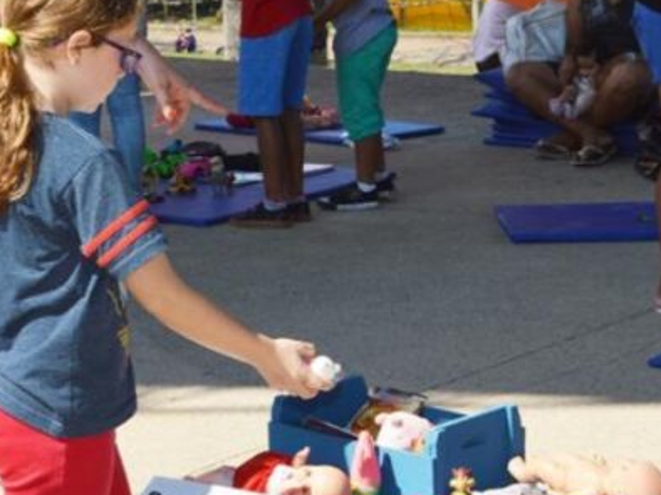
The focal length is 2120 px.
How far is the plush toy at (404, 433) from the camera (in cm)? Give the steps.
Edge pixels: (378, 427), (434, 427)
Real size ≈ 13.2 cm
Size in pixels = 434 − 378 = 56 px
Depth = focal length × real size ÷ size in pixels = 2120 × 13.2 ÷ 56 = 499.7 cm
